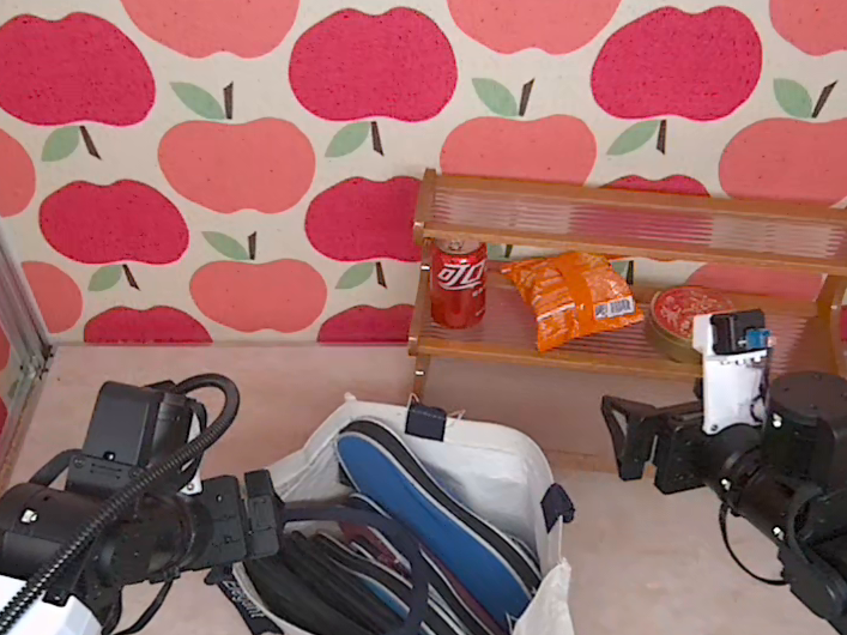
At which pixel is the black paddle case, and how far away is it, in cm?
(337, 597), 78.9 cm
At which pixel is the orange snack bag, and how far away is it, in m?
(572, 297), 1.006 m
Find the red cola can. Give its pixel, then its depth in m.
(458, 265), 0.960 m
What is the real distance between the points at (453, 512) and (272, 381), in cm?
47.8
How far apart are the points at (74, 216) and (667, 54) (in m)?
0.734
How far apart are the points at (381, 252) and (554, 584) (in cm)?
59.2
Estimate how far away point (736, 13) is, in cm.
93.0
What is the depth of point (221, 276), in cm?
117.9
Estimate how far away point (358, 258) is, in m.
1.172
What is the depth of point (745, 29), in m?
0.938
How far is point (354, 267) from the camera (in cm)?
117.6
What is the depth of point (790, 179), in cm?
107.4
